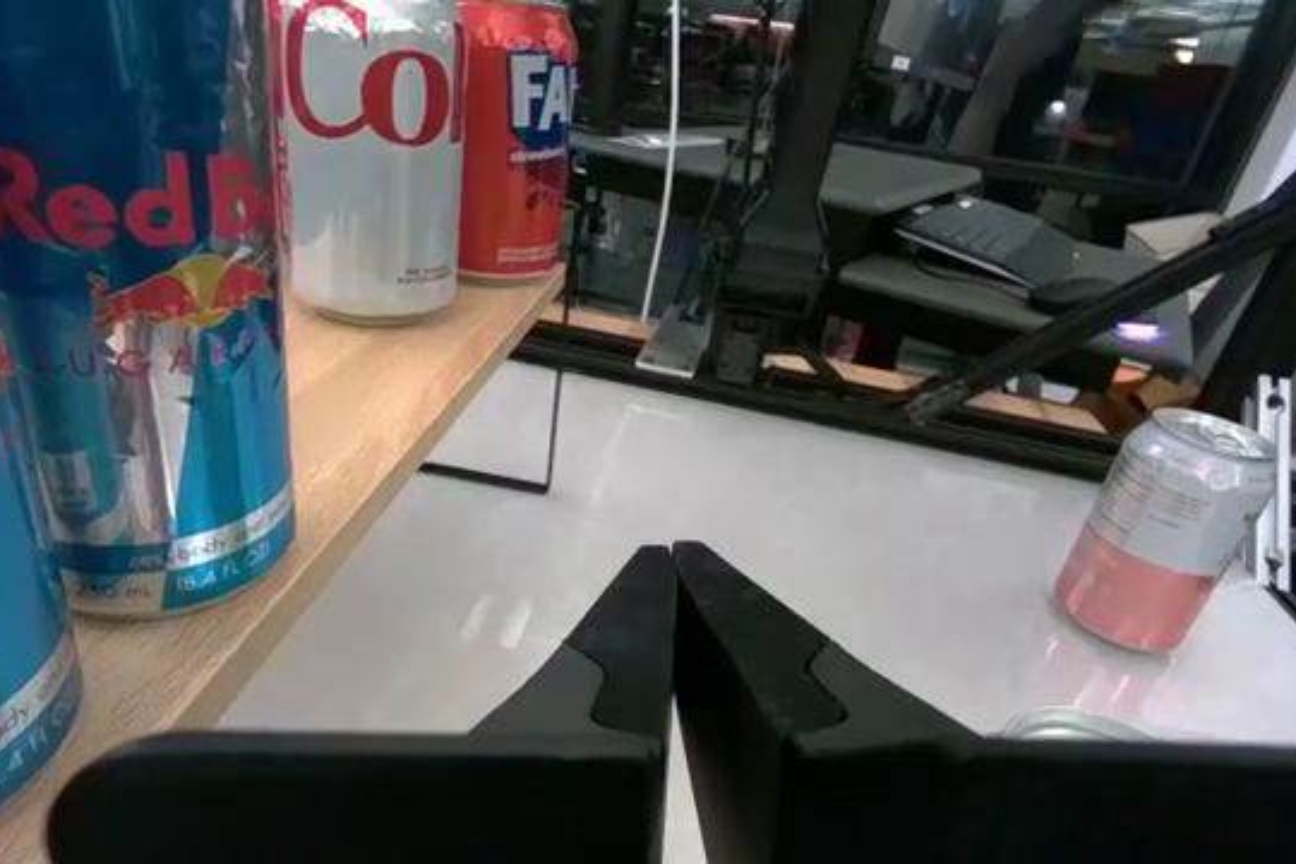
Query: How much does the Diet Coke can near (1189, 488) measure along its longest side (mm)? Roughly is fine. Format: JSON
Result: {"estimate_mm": 126}
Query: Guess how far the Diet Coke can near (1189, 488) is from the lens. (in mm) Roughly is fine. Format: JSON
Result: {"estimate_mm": 373}
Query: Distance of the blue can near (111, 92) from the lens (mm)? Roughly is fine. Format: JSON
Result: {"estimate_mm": 110}
